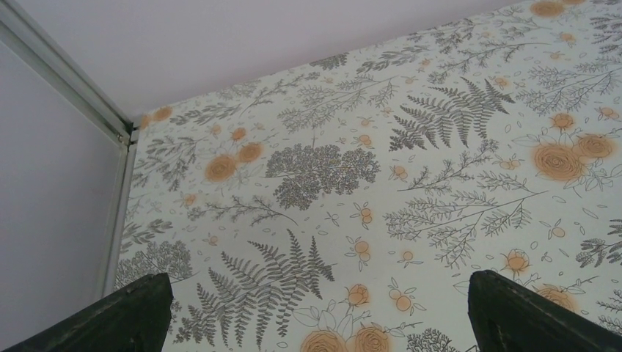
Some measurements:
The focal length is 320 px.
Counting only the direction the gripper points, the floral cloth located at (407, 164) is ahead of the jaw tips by 24.6 centimetres.
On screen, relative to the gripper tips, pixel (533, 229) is higher.
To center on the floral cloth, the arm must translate right.
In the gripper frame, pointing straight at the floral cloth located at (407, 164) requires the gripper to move down.
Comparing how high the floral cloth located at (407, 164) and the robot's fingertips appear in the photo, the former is higher.
